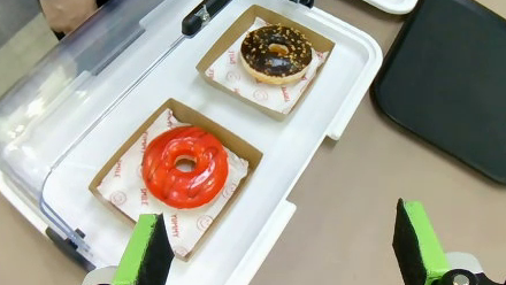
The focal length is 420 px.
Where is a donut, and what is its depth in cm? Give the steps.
Pixel: (178, 189)
Edge pixels: (142, 167), (227, 167)
Size in pixels = 227 - 142 = 85 px
Real size ~ 8.9 cm
Depth = focal length * real size / size in pixels = 420 * 8.9 / 85 = 44.0 cm
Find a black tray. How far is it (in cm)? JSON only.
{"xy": [460, 77], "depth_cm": 58.5}
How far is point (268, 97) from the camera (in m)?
0.52
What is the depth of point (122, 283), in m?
0.10
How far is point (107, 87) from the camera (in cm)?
31.4
